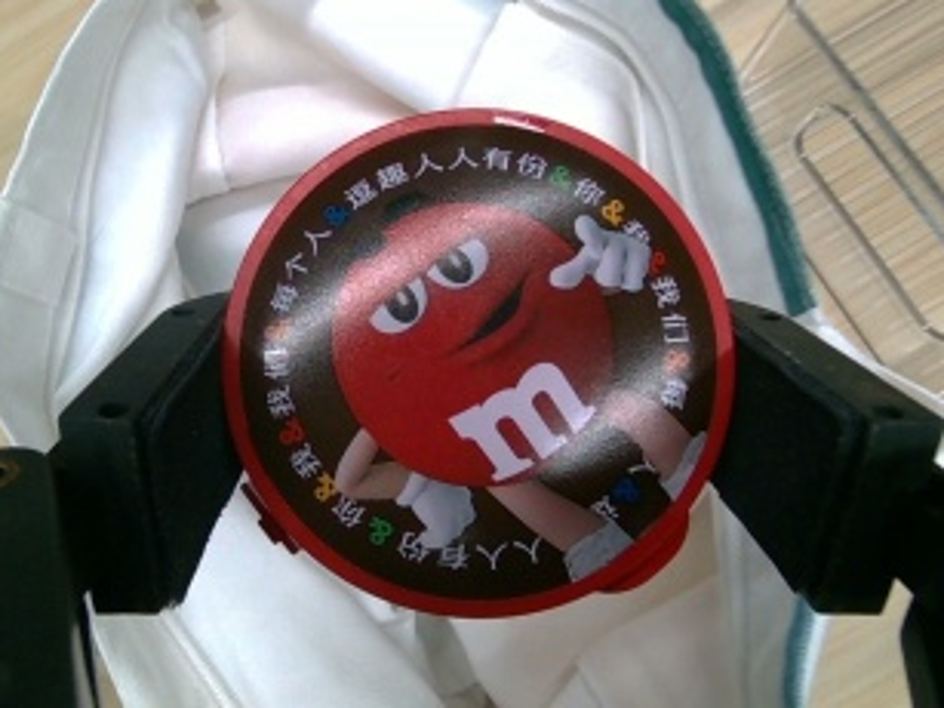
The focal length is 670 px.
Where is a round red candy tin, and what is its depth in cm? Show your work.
Pixel: (481, 327)
Opposite edges: (226, 363), (730, 363)
Size in the image = 730 - 226 = 504 px
True size ≈ 6.6 cm
Depth = focal length · true size / size in the image = 670 · 6.6 / 504 = 8.8 cm
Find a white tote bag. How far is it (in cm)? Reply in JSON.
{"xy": [219, 81], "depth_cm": 26.6}
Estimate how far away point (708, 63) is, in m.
0.194
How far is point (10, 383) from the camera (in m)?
0.194
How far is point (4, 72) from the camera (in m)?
0.304
